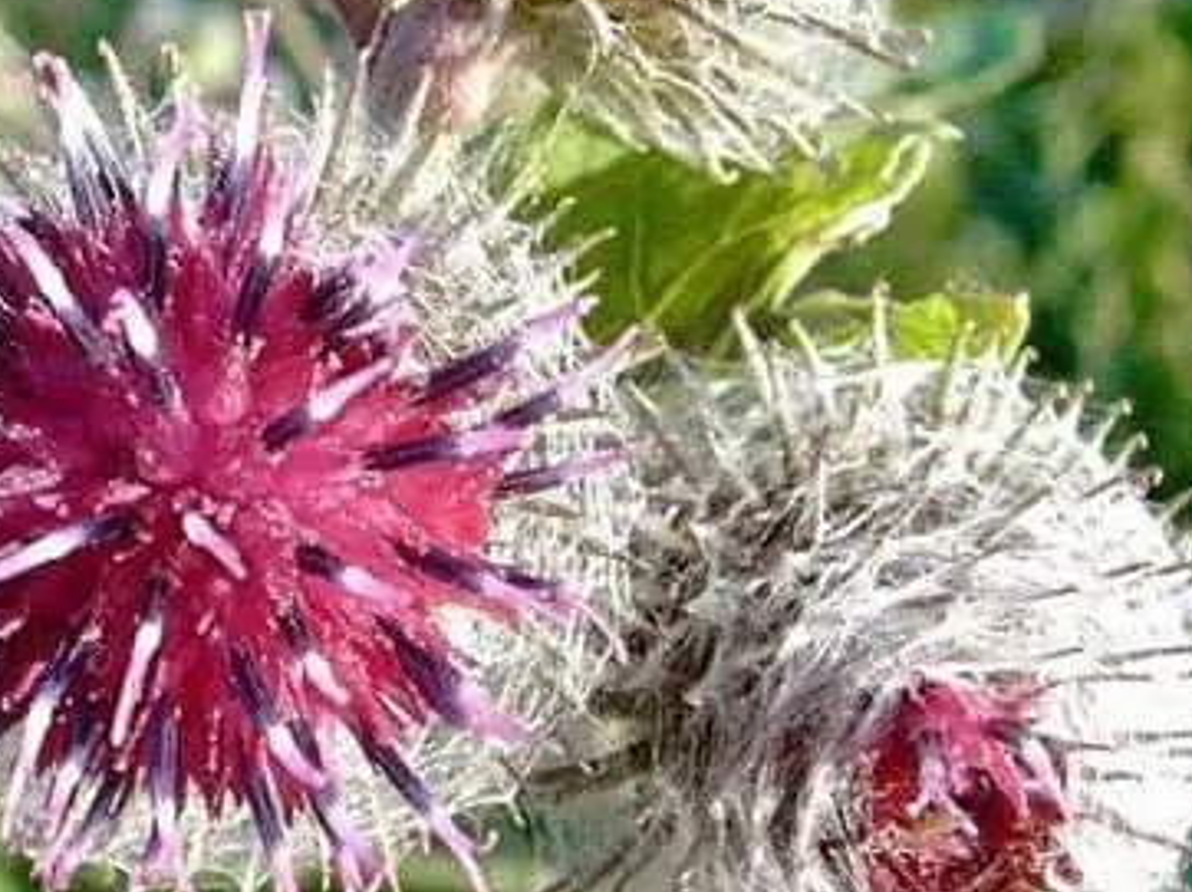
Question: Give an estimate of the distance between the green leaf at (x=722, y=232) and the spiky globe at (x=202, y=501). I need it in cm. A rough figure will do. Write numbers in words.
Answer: three centimetres

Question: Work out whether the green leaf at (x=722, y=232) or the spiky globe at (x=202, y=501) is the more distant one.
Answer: the green leaf

